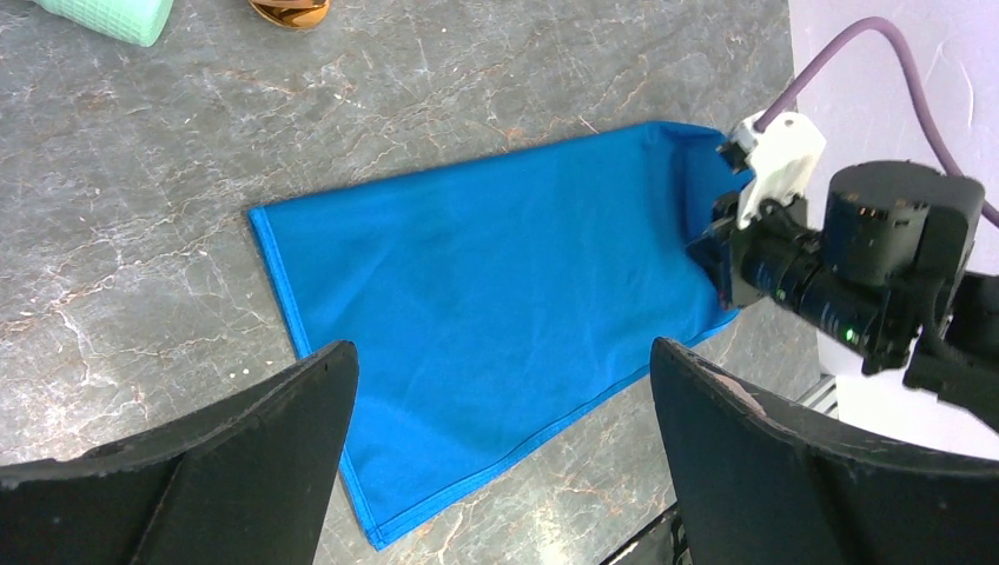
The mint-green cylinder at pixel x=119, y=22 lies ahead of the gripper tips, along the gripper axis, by 6.3 in.
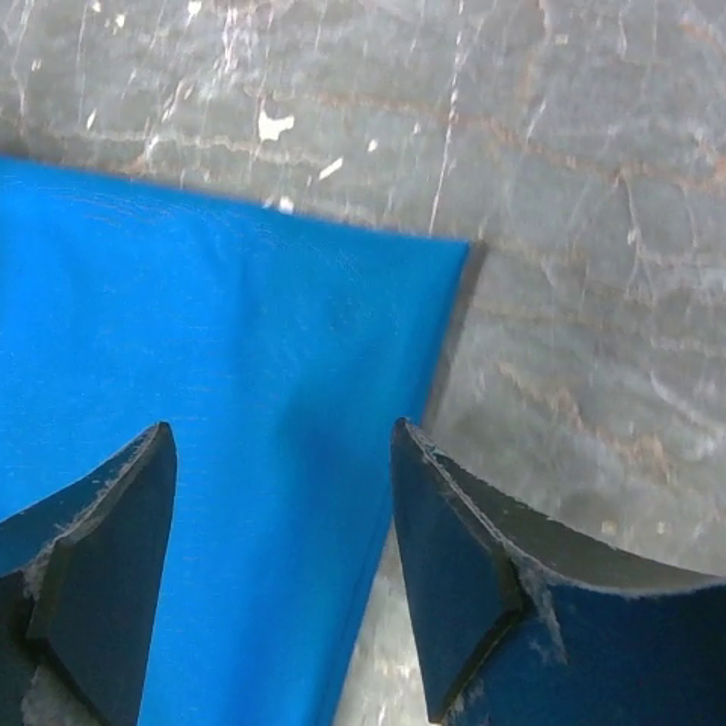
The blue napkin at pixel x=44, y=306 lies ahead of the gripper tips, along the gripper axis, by 2.6 in.
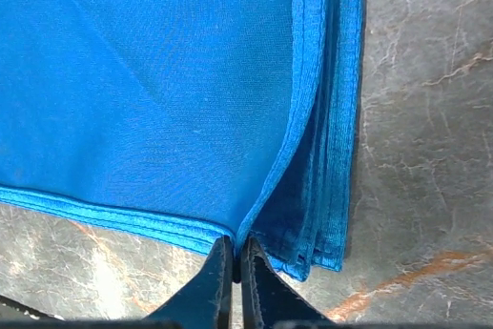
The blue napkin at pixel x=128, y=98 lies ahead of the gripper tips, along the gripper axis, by 1.9 in.
